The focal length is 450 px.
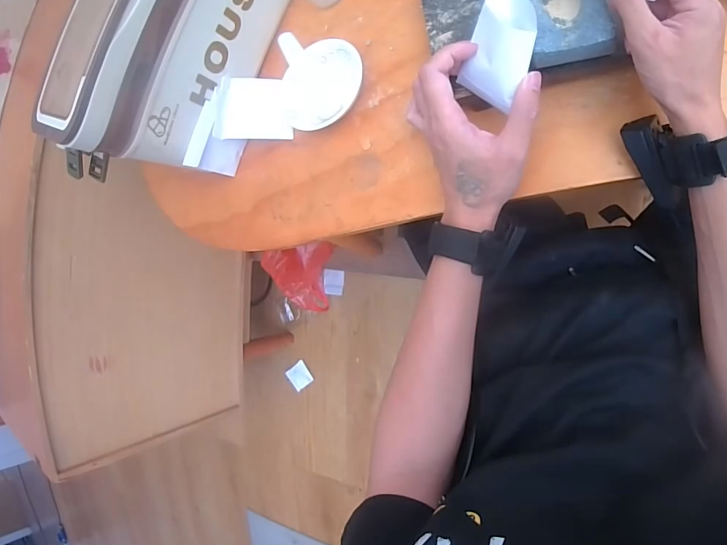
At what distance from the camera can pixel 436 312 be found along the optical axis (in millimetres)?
332

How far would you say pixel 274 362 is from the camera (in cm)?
129.7

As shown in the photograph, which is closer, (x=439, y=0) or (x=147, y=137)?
(x=439, y=0)

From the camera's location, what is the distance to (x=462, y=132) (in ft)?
0.957

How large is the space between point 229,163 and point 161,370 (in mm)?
521

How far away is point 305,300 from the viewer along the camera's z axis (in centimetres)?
97.1

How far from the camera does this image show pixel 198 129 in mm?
428

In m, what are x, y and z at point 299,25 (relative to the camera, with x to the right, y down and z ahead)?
(-0.090, -0.274, 0.455)

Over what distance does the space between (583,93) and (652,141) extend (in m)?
0.084

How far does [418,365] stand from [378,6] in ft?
1.161

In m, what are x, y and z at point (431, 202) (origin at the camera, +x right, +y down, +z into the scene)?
(0.058, -0.061, 0.384)

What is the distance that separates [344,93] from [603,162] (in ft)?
0.798

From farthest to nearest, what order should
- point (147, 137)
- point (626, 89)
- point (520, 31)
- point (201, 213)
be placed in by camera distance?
point (201, 213) → point (147, 137) → point (626, 89) → point (520, 31)

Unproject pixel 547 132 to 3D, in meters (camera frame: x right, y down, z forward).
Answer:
(0.144, -0.115, 0.331)

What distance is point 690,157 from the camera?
0.216 m

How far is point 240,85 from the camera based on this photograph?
0.448 meters

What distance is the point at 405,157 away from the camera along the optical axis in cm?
39.4

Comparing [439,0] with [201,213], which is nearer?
[439,0]

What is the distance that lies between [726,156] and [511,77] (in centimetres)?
15.2

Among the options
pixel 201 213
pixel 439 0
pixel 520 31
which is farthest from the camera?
pixel 201 213

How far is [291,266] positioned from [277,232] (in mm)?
511

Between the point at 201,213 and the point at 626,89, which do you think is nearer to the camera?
the point at 626,89

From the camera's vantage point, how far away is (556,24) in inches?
9.81
